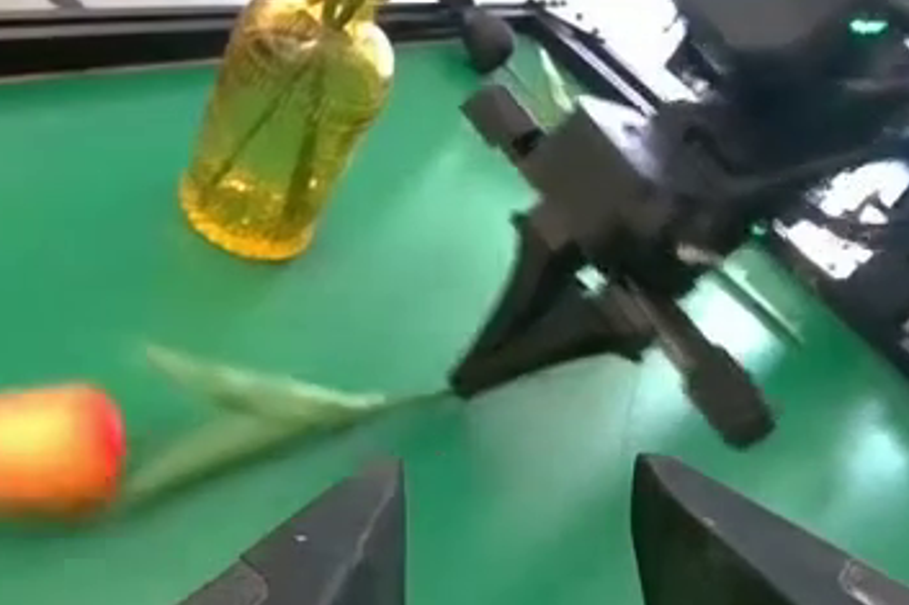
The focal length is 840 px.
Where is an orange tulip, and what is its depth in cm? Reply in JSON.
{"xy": [37, 436], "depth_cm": 23.6}
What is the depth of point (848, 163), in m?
0.282
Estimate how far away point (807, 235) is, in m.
0.669
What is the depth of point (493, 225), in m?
0.480
